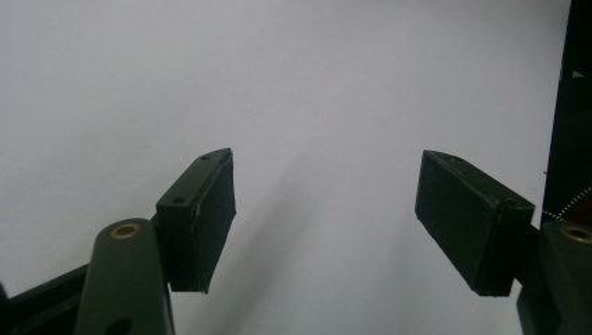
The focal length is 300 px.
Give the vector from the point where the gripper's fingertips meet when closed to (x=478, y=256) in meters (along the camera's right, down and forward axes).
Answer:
(0.037, 0.021, -0.035)

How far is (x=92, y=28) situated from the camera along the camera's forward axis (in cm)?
18.9

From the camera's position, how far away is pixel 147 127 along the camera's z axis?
164 mm

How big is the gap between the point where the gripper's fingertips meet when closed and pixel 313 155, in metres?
0.066

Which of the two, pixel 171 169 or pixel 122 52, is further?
pixel 122 52

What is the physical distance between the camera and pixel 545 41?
0.279 meters

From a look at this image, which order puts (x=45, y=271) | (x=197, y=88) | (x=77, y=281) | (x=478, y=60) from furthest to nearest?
(x=478, y=60) > (x=197, y=88) > (x=45, y=271) > (x=77, y=281)

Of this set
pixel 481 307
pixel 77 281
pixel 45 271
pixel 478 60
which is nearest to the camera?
pixel 77 281

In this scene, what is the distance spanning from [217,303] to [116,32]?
0.579 feet

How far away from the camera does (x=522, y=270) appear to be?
73 mm

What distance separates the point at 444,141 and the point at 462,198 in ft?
0.431

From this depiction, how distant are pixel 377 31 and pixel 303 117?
0.112 metres

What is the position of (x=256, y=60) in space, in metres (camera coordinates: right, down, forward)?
(-0.027, -0.072, 0.202)

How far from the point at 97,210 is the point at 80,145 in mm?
37

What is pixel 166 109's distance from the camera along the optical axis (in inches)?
6.76

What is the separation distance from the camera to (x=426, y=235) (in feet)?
0.547

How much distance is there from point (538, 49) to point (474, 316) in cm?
25.2

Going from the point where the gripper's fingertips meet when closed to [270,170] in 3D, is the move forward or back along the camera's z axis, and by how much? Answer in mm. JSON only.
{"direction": "forward", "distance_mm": 55}

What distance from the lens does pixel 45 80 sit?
0.166 metres

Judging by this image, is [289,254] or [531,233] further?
[289,254]

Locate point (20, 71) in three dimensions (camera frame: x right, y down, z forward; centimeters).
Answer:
(-15.1, -5.3, 16.5)

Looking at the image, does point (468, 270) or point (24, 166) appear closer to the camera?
point (468, 270)

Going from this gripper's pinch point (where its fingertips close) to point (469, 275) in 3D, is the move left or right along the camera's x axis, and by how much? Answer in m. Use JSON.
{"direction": "right", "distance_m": 0.037}

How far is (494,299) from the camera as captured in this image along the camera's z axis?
0.156 meters

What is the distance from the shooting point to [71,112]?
160 millimetres

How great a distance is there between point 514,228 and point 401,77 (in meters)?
0.172

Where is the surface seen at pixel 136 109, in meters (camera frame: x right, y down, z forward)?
(-0.089, -0.032, 0.168)
